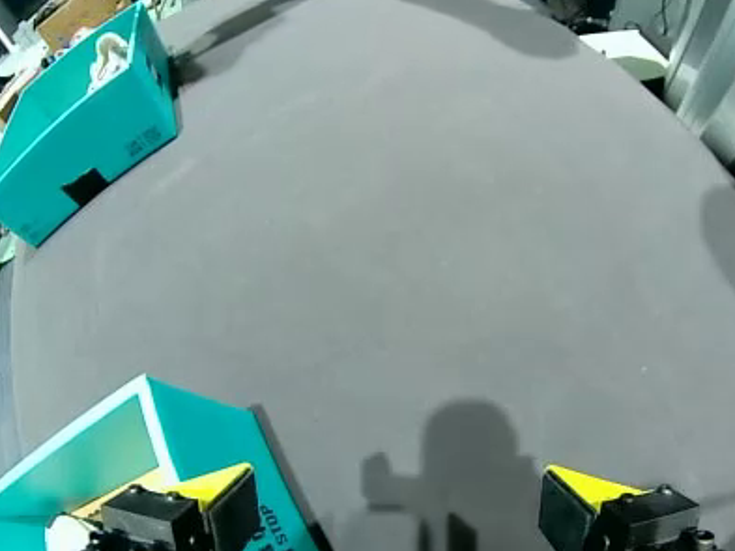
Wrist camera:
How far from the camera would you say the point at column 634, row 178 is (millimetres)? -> 352 millimetres
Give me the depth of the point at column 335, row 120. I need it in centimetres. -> 44.1 centimetres
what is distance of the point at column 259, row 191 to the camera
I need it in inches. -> 16.2 inches
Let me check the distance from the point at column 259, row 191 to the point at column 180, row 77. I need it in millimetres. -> 375 millimetres
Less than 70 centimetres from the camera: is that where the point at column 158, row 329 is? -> yes
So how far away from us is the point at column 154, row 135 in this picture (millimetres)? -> 465 millimetres
